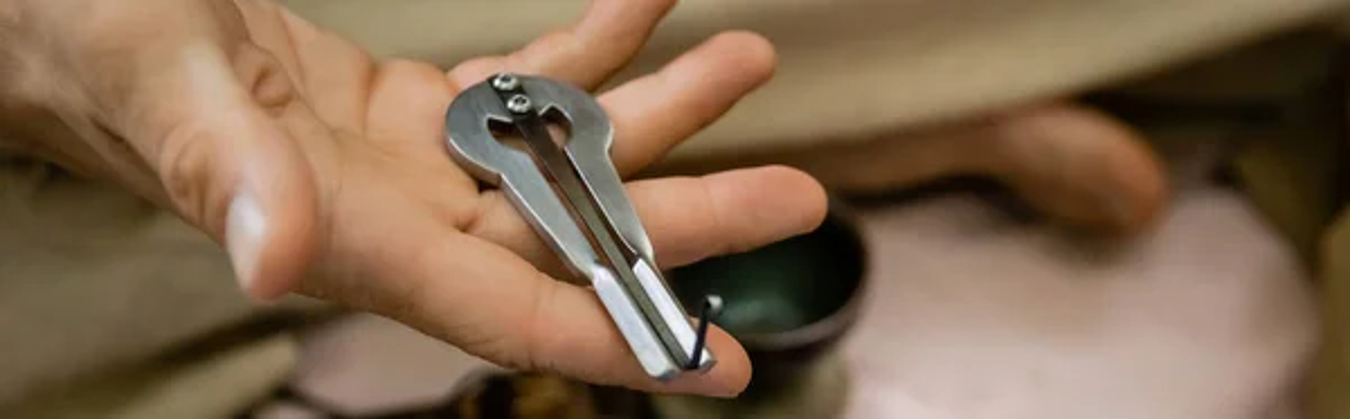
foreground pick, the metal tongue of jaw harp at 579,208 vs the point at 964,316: metal tongue of jaw harp at 579,208
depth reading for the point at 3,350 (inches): 25.0
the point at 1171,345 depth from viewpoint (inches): 27.8
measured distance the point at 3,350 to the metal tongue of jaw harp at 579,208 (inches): 7.9
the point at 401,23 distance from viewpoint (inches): 26.4
